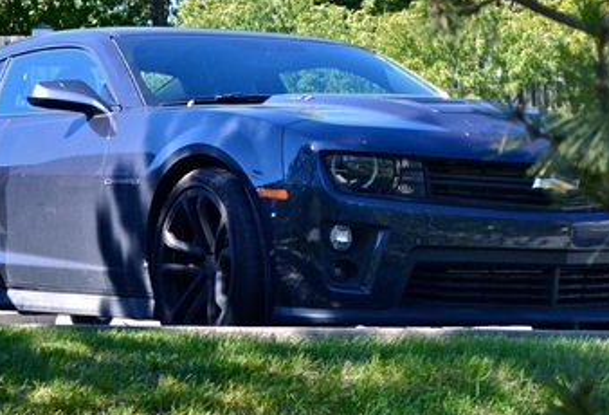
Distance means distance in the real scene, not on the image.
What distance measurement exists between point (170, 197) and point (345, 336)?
120 centimetres

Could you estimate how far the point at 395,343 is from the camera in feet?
20.8

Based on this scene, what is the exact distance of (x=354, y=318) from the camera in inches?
274

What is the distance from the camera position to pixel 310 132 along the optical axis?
23.1 feet

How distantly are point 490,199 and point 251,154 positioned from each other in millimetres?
1024

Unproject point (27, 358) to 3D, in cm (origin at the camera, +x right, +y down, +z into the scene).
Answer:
(-98, 53, 604)

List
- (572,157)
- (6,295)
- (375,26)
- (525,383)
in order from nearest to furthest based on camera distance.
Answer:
1. (572,157)
2. (525,383)
3. (6,295)
4. (375,26)

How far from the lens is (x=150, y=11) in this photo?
4625cm

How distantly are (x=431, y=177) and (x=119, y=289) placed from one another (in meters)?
1.61

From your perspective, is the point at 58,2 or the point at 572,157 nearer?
the point at 572,157

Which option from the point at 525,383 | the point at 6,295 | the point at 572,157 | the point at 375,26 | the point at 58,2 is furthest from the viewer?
the point at 58,2

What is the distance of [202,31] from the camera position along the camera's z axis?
338 inches

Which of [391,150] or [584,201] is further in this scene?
[391,150]

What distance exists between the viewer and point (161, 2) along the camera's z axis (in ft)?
149

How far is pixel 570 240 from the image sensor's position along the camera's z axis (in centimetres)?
715

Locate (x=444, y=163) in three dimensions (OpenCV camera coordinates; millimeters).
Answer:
(583, -184, 7093)

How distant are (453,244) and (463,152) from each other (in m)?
0.39

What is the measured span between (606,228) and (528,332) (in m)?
0.65

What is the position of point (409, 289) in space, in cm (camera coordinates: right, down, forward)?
(44, 34, 707)

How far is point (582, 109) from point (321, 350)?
3.39m

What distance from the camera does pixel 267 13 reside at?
86.0ft

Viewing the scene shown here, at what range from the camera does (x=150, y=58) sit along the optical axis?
8.25 m
